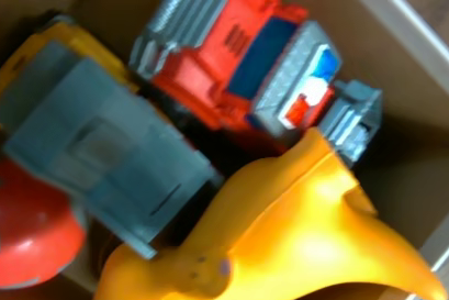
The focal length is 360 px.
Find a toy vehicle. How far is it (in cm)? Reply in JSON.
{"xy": [93, 141], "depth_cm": 12.9}
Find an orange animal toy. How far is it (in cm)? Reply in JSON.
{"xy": [289, 237], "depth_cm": 12.7}
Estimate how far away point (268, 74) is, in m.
0.127
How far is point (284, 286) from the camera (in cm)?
13.2
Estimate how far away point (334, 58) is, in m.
0.137
